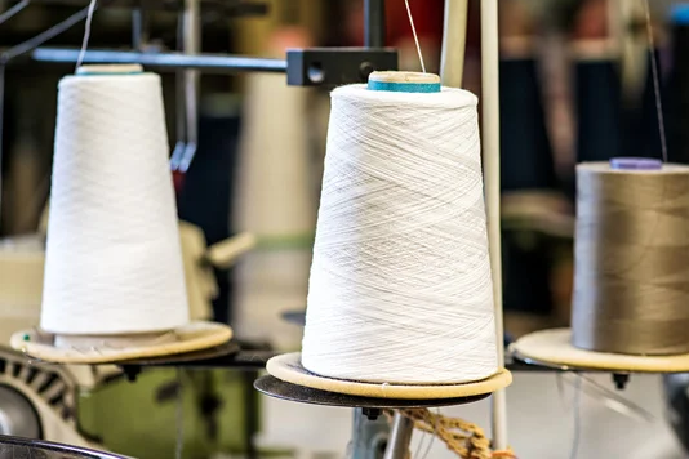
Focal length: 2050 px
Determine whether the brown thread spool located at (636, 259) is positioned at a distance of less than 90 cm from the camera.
no
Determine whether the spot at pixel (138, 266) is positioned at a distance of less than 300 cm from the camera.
yes
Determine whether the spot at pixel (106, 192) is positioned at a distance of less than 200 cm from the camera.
yes
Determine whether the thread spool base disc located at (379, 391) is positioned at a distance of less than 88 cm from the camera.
no
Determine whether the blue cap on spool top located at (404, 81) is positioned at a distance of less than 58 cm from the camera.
no
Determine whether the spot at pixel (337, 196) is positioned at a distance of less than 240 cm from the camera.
yes
